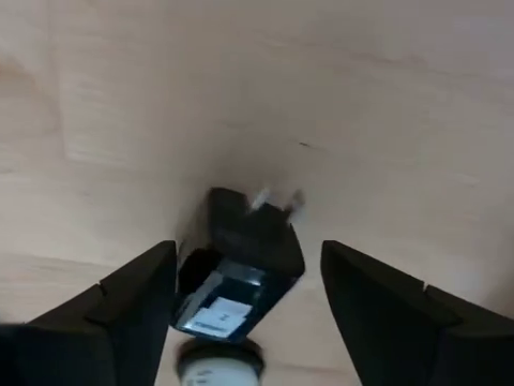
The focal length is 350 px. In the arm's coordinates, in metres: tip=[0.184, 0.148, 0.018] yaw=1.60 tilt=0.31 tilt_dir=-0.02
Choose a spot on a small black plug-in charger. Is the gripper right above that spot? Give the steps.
Small black plug-in charger: at (240, 263)
Going straight down, the gripper lands at: (248, 253)
Gap right in the picture: about -0.004 m
Gap up in the picture: about 0.009 m (measured in the arm's xy plane; from this camera angle, the point appears below the landing spot)
Picture right, in the arm's axes = (cos(yaw), sin(yaw)) = (cos(1.60), sin(1.60)) = (-0.029, 1.000)
Picture up, in the arm's axes = (-sin(yaw), cos(yaw)) = (-1.000, -0.029)
Move = gap right * picture right + gap up * picture up = -0.004 * (-0.029, 1.000) + 0.009 * (-1.000, -0.029) = (-0.009, -0.004) m
New position = tip + move = (0.184, 0.148) + (-0.009, -0.004) = (0.175, 0.144) m
Length of the move = sqrt((-0.009)^2 + (-0.004)^2) = 0.010 m
Lined up (within 0.02 m)? 0.010 < 0.02, so yes
